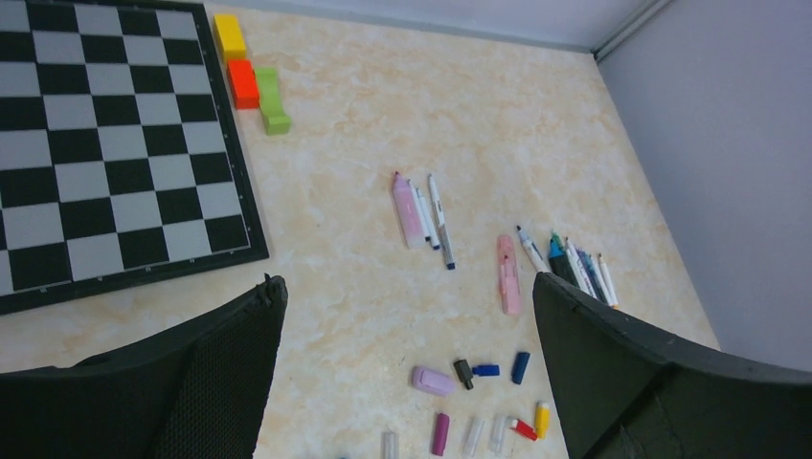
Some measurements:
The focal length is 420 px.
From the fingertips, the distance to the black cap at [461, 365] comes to 35.9 centimeters.
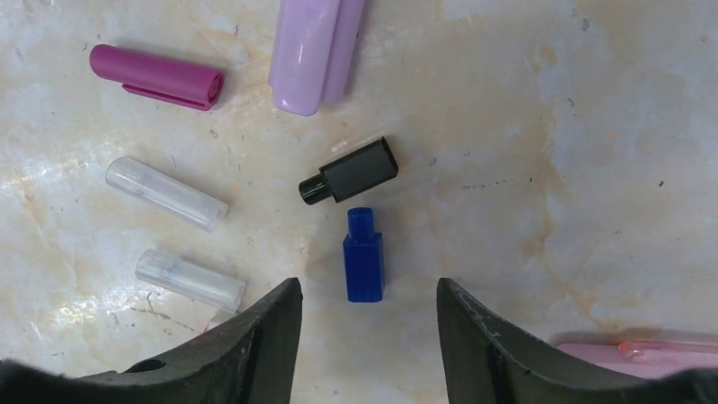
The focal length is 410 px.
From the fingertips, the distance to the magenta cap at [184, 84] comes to 9.1 centimeters.
